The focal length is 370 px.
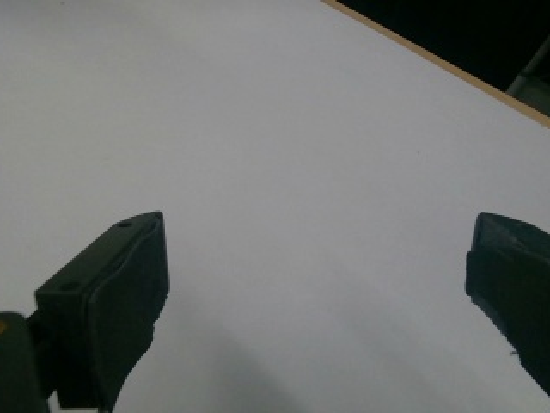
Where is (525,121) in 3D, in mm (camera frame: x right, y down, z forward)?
(240, -82, 350)

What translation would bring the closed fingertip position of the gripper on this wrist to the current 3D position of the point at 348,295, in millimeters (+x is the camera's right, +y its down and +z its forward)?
(20, 33, 52)

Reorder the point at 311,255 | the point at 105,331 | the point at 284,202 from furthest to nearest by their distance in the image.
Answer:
the point at 284,202 → the point at 311,255 → the point at 105,331

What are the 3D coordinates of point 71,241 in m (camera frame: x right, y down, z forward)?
(-0.081, 0.014, 0.149)

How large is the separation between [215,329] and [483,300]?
91 mm

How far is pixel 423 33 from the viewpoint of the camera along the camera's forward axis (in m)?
1.439

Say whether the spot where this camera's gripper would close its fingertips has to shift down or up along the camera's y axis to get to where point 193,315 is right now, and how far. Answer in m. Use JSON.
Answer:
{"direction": "down", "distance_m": 0.034}

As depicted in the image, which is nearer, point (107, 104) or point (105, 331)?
point (105, 331)

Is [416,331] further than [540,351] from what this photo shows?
Yes

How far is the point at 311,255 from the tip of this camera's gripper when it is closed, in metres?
0.065

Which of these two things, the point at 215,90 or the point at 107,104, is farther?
the point at 215,90

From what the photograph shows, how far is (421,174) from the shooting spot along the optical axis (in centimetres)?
24.4

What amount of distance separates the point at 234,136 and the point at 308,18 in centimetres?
25.4

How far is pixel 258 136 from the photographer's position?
0.229 m

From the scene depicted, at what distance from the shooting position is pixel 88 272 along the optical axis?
0.220 feet

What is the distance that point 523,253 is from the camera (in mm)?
74

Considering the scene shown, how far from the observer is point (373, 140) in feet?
0.851

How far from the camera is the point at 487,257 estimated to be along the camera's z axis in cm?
8.5

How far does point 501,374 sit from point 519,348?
101mm

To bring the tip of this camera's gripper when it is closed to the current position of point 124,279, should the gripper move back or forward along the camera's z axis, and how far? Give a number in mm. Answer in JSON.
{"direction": "back", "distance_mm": 39}

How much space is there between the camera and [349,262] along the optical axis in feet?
0.581

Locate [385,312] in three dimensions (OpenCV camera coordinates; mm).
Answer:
(49, 46, 162)

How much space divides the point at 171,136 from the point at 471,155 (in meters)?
0.217

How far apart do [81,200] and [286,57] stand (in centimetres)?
22.0

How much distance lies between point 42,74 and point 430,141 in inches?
10.27

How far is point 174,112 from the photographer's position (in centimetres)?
22.5

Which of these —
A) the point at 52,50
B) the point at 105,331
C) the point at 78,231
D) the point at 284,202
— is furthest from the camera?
the point at 52,50
